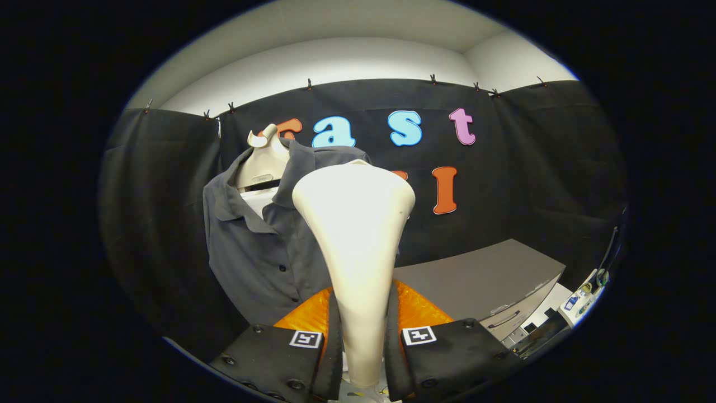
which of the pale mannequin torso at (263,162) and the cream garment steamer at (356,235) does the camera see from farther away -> The pale mannequin torso.
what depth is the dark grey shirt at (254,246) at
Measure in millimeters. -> Approx. 341 mm.
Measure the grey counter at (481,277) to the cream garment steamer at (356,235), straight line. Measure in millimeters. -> Approx. 531 mm.
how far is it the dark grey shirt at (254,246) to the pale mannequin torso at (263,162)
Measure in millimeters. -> Approx. 210 mm.
